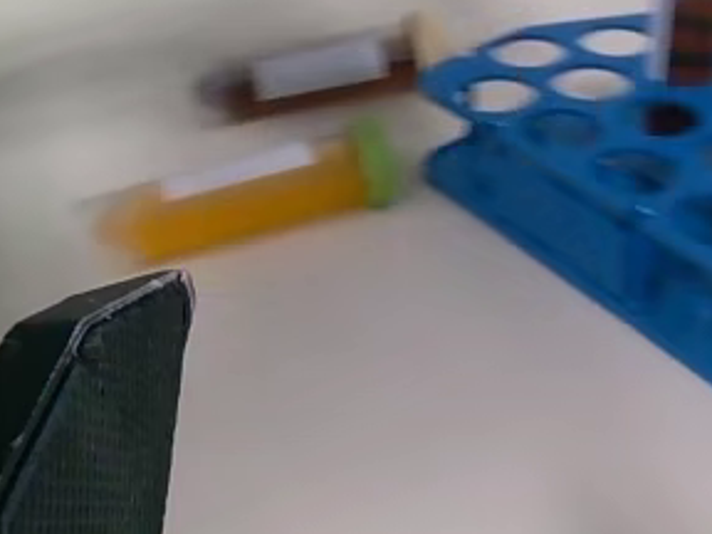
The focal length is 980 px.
Q1. Please tell me the depth of the spot at pixel (690, 184) as seen from the camera. Reply in plain English.
A1. It's roughly 0.321 m from the lens.

Q2. Please report the distance between the lens and the spot at pixel (48, 339). Reply in plain English.
A2. Roughly 0.079 m.

Q3. Give the pixel coordinates of a brown tube.
A3. (315, 70)

